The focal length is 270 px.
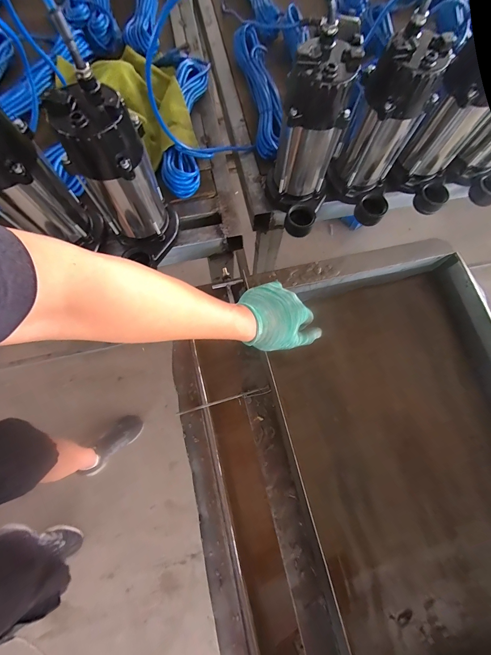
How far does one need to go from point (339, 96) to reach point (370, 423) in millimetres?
545

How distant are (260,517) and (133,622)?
982 millimetres

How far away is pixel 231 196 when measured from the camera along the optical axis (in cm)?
56.2

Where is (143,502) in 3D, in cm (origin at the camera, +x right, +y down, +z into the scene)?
(-42.1, 72.0, 112.6)

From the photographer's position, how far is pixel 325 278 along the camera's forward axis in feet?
1.71

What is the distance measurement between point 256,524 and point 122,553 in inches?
35.92

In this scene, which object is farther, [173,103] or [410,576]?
[173,103]

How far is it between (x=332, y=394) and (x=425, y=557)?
30.8cm

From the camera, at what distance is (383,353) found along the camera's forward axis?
0.58 m

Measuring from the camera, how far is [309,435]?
1.832 feet

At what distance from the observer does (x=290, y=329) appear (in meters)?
0.41

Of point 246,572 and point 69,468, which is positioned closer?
point 246,572

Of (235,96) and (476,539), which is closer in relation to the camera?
(476,539)

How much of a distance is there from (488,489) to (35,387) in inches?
59.61

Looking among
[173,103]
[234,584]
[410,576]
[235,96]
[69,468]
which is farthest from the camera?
[69,468]

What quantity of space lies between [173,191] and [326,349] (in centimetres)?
46.1

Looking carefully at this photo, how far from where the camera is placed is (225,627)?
1.194ft

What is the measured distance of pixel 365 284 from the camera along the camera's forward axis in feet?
1.96

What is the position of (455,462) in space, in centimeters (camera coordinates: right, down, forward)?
(38.6, 24.9, 50.2)

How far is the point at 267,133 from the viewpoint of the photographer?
1.895 feet

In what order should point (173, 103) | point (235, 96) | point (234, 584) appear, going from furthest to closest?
point (235, 96) → point (173, 103) → point (234, 584)

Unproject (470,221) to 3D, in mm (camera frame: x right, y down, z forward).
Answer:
(1316, -622, 1599)

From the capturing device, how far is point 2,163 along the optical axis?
32.6cm
